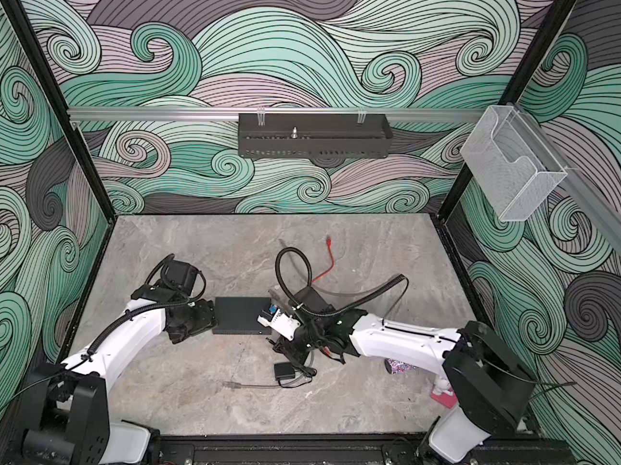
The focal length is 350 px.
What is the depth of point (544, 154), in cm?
82.0
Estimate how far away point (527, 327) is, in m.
0.904
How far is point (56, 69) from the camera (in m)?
0.899
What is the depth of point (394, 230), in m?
1.213
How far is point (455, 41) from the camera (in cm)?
85.9
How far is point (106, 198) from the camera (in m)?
1.219
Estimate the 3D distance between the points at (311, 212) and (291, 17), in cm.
63.5
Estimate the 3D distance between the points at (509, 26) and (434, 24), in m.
0.176
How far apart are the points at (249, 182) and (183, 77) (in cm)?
39.4
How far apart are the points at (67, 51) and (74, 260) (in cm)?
56.5
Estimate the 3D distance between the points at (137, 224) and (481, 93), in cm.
112.5
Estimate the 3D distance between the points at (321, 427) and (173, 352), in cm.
41.1
